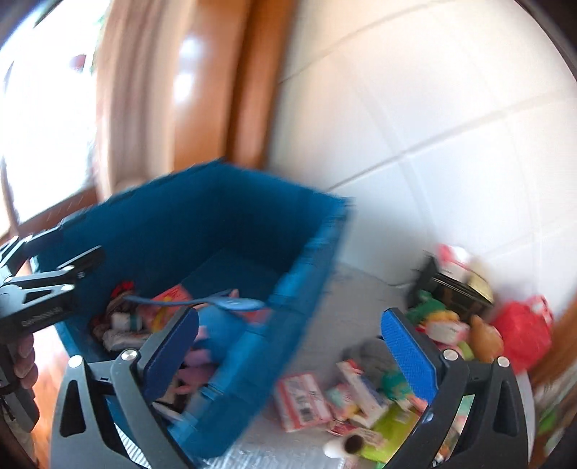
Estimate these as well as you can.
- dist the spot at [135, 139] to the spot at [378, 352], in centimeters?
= 160.8
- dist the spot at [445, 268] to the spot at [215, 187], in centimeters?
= 71.3
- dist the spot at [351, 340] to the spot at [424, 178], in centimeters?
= 51.7
